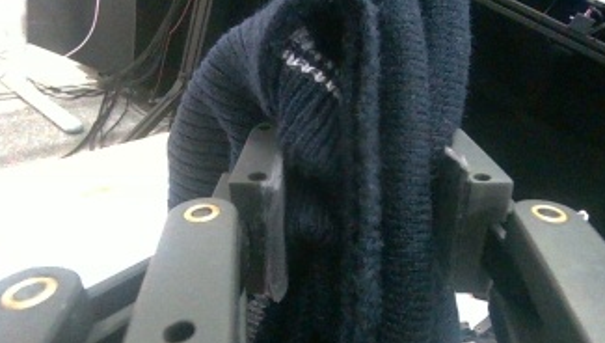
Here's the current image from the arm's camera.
how far between the spot at pixel (x=403, y=263) and the knit at (x=369, y=153) -> That's roughly 0.026 meters.
Depth reading at the spot at pixel (x=414, y=86)? -> Estimated at 0.088 meters.
